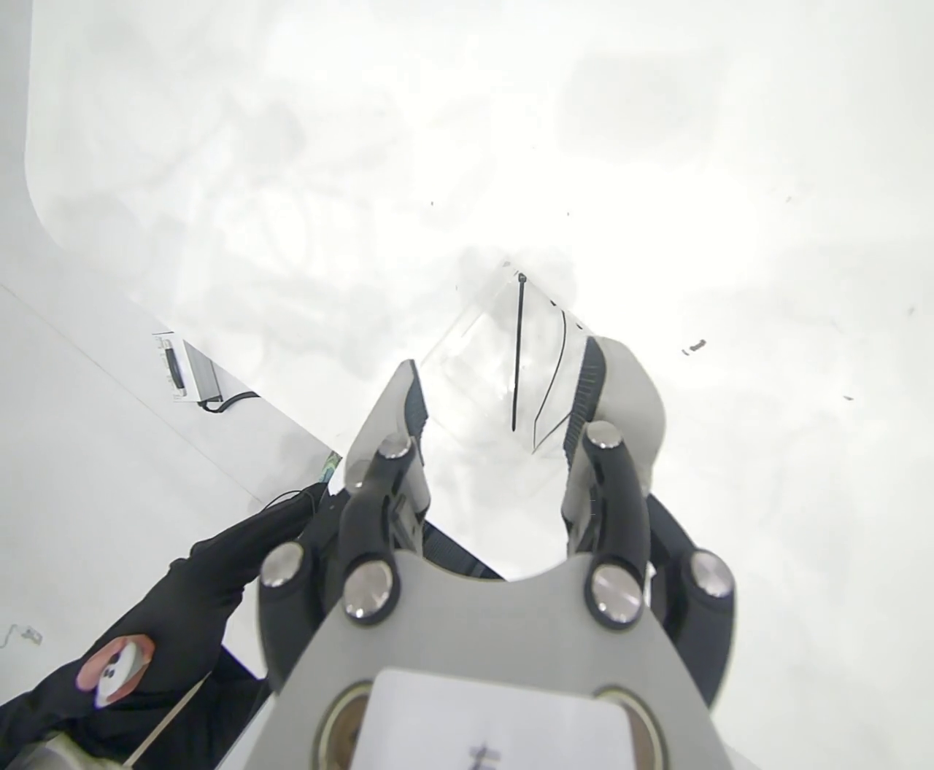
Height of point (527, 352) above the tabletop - 0.0 in
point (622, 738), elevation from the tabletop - 6.3 in
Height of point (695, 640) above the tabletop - 5.5 in
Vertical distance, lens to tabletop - 7.6 in
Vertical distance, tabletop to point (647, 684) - 6.0 in
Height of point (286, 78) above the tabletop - 0.0 in
